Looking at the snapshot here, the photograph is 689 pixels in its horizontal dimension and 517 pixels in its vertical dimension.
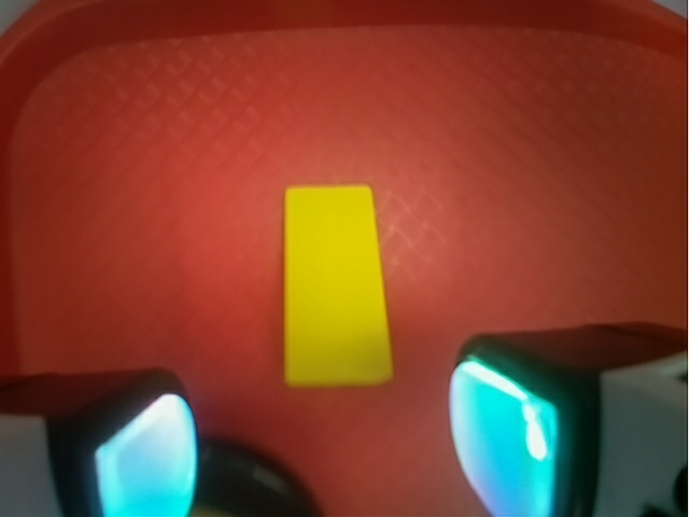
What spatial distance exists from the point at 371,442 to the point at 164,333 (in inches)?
3.28

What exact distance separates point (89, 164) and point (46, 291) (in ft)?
0.16

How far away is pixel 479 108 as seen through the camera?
0.427 ft

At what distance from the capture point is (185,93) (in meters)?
0.12

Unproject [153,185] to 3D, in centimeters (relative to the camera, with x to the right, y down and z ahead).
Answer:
(-6.2, -2.8, 12.4)

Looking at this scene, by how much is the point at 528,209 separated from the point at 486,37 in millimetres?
68

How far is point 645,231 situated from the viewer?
134 mm

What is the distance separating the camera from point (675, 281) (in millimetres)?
134

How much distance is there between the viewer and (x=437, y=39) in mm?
128

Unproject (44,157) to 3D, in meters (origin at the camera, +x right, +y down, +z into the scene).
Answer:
(-0.103, -0.038, 0.121)

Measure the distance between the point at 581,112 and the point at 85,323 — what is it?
204 mm

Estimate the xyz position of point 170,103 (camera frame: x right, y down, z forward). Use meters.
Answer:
(-0.056, -0.057, 0.124)

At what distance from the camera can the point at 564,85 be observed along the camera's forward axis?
131mm

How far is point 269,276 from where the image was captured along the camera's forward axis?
125mm

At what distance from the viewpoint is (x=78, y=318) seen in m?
0.12

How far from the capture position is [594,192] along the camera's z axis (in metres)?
0.13

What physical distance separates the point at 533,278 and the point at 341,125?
91 millimetres

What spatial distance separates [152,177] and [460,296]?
0.390 ft
